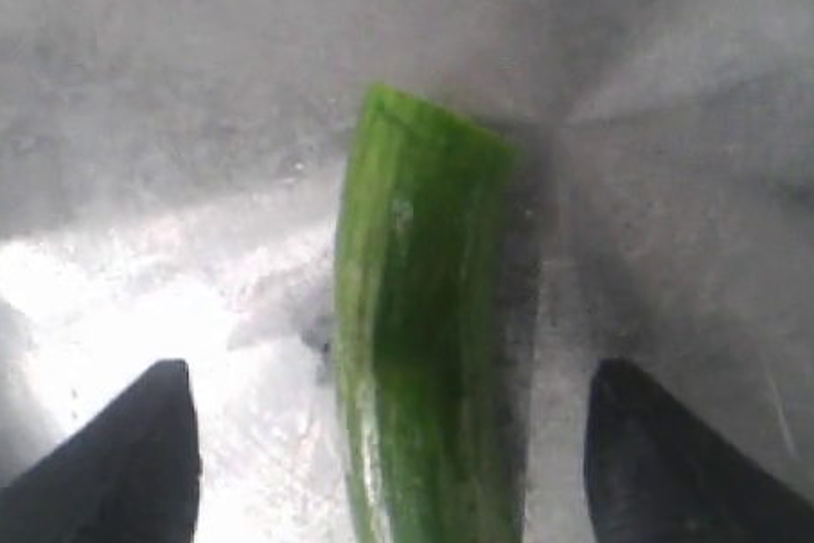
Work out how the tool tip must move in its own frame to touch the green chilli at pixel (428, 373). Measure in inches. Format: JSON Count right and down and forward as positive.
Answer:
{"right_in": 0.2, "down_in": -0.2, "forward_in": 0.2}
